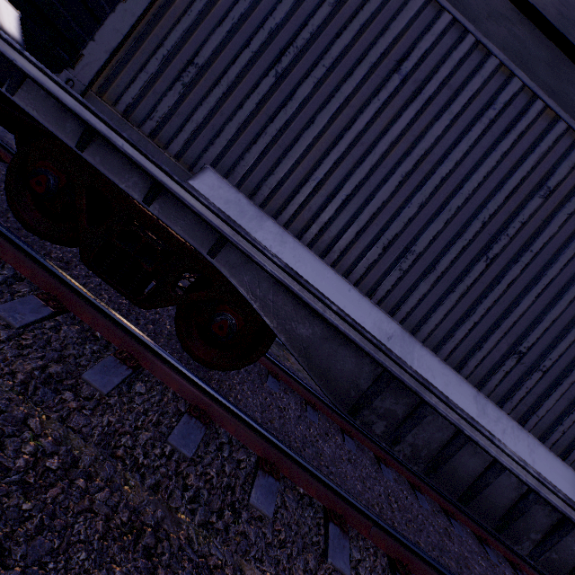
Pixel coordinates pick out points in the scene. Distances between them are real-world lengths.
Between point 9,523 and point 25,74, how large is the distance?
2986 mm

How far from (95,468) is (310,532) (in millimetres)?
1733

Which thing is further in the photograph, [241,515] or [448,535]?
[448,535]

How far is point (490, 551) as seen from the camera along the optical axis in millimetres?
4762

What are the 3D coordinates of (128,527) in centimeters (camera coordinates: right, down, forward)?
(-84, 127, 152)

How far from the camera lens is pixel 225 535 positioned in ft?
6.16

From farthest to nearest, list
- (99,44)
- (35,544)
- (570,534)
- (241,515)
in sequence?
(570,534)
(99,44)
(241,515)
(35,544)

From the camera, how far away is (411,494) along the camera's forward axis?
4.56 m

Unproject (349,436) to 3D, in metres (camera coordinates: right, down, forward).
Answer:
(1.01, 2.40, 4.64)

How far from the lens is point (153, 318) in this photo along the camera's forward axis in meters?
3.47

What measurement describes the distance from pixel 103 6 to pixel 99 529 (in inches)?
244

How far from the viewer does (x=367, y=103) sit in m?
2.54

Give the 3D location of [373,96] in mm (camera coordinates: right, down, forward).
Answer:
(755, -1681, 2531)

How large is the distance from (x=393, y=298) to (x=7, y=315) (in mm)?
3054

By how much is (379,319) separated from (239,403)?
1782 millimetres

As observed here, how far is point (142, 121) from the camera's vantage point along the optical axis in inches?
99.2

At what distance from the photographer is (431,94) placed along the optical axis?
8.32 feet

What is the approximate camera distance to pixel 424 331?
8.83ft

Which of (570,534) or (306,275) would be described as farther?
(570,534)

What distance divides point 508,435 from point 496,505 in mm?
741

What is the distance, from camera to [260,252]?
239 centimetres

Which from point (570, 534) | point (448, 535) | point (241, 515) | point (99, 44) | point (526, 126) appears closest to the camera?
point (241, 515)
